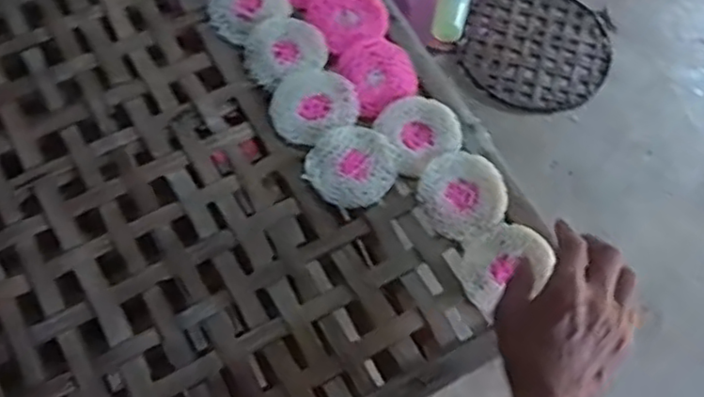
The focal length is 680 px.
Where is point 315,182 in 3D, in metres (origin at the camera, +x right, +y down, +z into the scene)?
(-0.033, -0.014, 0.603)

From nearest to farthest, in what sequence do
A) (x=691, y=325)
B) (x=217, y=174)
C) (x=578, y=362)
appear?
(x=578, y=362), (x=217, y=174), (x=691, y=325)

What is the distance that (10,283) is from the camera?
554mm

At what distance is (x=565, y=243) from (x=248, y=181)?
27.3cm

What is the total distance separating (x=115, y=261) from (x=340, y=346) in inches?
8.23

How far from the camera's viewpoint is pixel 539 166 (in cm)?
163.1

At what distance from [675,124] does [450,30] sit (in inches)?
23.46

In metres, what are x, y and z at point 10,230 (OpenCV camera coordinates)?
(-0.292, 0.027, 0.570)

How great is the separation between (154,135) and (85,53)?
11.4 centimetres

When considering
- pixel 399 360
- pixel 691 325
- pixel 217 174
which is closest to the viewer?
pixel 399 360

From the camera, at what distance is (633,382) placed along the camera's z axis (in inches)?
59.72

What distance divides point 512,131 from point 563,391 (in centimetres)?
126.2

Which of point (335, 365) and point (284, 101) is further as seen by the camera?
point (284, 101)

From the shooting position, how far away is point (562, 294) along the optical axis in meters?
0.481

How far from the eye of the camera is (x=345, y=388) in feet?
1.792

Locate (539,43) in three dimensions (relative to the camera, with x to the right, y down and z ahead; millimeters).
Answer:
(483, -400, 1762)

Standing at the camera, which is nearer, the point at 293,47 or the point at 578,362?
the point at 578,362

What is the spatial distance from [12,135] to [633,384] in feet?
4.537

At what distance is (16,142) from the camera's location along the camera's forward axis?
603 mm

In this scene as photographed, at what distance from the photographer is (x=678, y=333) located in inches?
60.31

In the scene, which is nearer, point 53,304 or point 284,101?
point 53,304

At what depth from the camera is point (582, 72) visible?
5.699ft

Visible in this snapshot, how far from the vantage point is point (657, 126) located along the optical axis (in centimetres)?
167.2
